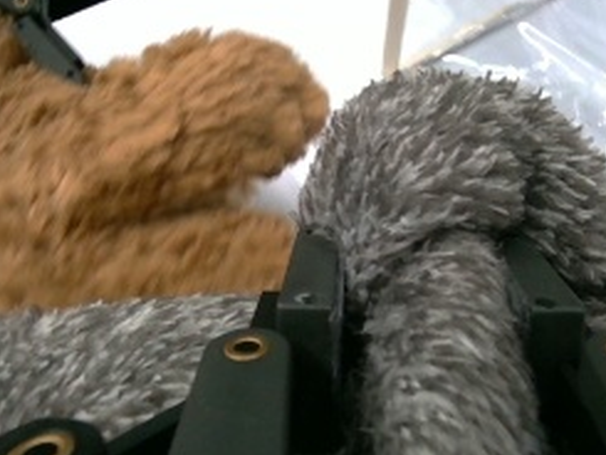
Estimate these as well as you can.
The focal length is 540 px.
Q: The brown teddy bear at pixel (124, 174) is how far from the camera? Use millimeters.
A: 170mm
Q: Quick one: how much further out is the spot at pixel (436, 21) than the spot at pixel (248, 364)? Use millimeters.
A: 320mm
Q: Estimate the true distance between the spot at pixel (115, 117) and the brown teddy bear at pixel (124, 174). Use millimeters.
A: 24mm
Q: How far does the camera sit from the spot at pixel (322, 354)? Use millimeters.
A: 72mm
